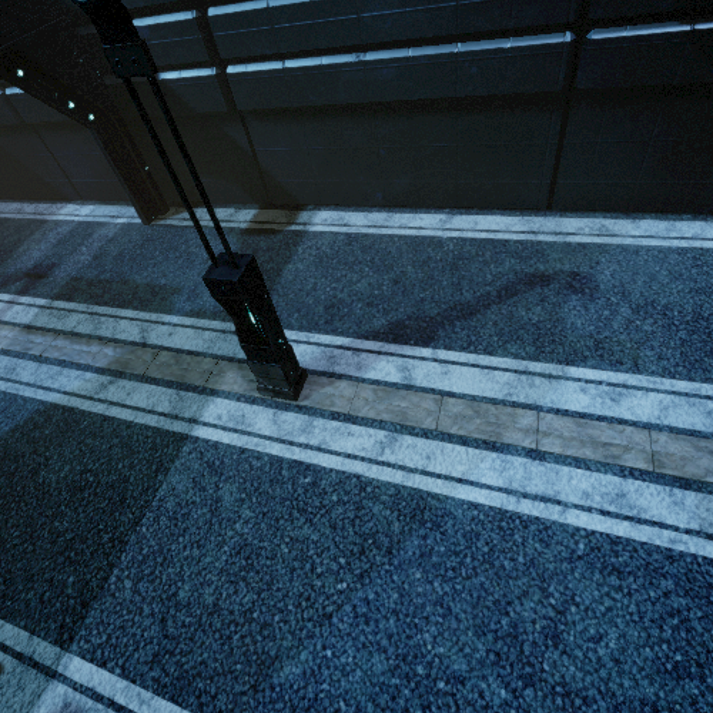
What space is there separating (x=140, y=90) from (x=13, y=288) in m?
5.37

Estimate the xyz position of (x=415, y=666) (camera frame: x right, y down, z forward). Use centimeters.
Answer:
(57, 304, 477)

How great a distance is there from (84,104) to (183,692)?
10.1 m

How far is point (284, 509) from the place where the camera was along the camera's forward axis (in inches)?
233

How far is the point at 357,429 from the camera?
6.52 meters

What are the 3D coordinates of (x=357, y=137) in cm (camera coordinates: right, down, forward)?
(0, -426, 859)

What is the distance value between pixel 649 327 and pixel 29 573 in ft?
29.9

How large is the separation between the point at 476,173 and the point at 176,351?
648 cm

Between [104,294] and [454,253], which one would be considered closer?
[454,253]

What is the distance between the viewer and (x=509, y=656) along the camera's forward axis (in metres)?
4.72

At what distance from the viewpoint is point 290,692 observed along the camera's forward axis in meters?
4.77

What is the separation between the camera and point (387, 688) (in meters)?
4.69

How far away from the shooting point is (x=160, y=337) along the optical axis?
8.28 metres

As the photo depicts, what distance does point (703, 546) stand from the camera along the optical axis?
507cm

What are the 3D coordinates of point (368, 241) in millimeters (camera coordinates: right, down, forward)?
(226, -2341, 9099)

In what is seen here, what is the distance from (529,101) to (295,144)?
443 cm

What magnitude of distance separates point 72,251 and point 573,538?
11.7 m

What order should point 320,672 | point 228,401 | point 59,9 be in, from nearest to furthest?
point 320,672 → point 228,401 → point 59,9

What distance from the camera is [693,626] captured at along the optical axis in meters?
4.68

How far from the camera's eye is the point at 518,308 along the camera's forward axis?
7.43 m

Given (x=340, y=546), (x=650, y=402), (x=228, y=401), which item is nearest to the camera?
(x=340, y=546)

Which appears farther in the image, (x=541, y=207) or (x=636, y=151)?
(x=541, y=207)

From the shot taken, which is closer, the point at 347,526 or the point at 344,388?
the point at 347,526
